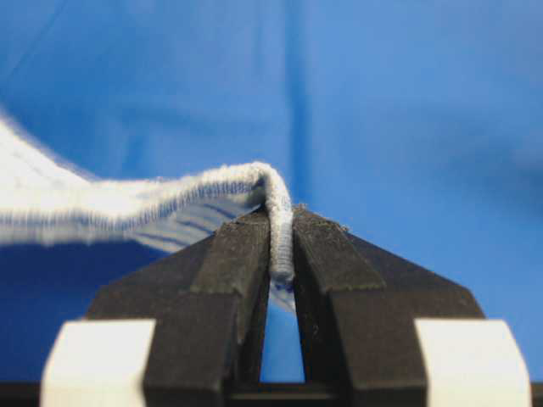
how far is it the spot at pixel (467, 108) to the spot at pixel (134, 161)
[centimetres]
Approx. 21.4 centimetres.
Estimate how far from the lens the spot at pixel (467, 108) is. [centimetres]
Approx. 35.1 centimetres.
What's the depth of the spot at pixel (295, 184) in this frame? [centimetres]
Approx. 31.1 centimetres.
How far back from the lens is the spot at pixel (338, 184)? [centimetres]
Approx. 31.8 centimetres.
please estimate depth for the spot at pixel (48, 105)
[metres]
Approx. 0.307 metres.
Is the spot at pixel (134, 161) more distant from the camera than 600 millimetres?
No.
